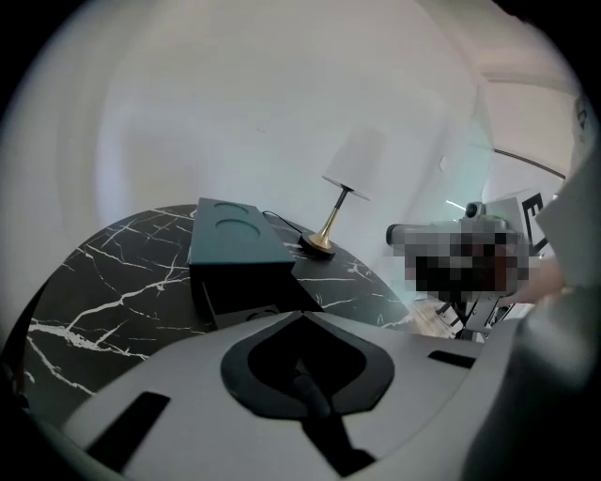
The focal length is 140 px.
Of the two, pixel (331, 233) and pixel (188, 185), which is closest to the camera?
Pixel (188, 185)
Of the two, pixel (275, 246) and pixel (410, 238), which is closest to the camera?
Pixel (410, 238)
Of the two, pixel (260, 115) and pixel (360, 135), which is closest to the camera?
Pixel (360, 135)
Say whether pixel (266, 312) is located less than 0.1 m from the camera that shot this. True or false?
False
